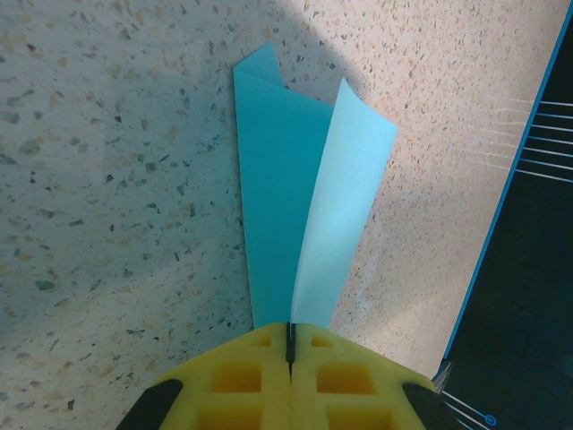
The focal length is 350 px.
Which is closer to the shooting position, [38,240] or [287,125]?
[38,240]

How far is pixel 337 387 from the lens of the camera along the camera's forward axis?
7.3 centimetres

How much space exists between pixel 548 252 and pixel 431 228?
380 millimetres

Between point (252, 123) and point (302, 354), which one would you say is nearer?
point (302, 354)

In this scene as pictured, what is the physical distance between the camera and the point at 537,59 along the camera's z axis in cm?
41.8

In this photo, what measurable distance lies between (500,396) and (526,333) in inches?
4.90

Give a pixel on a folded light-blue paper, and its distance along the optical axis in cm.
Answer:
[273,198], 13.9 cm

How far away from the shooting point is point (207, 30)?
0.100 m

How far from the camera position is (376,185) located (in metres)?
0.209

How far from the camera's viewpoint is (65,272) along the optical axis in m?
0.091

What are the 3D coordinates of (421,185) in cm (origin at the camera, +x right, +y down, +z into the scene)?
(10.1, -2.1, 26.1)

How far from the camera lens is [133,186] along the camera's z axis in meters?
0.098

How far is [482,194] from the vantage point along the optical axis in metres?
0.419

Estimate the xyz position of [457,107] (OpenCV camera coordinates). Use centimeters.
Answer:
(13.3, -8.3, 26.9)

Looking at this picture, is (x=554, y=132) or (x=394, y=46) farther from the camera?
(x=554, y=132)

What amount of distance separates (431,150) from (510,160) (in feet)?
1.025

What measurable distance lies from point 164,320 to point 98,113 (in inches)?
2.80

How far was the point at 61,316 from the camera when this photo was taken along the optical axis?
0.309 ft
